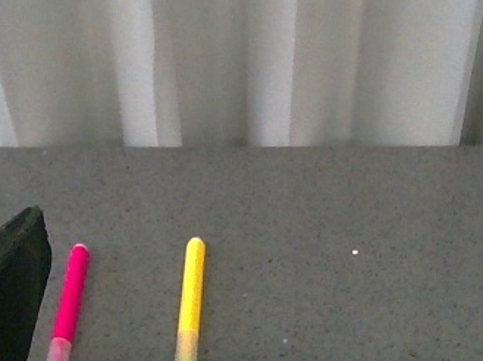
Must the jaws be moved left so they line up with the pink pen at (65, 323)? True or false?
True.
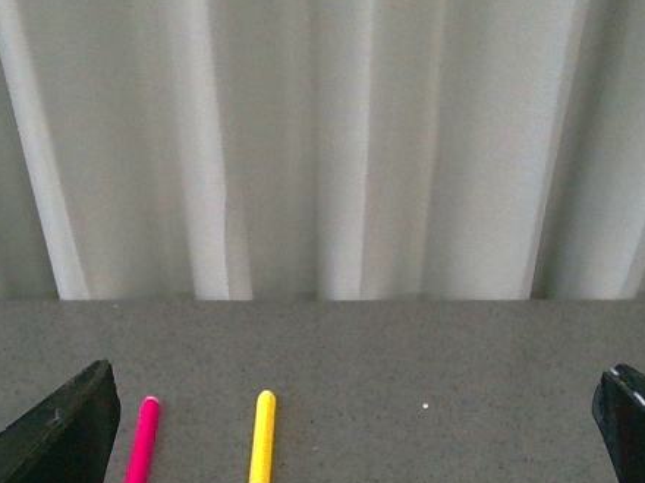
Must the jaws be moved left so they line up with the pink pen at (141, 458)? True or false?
True.
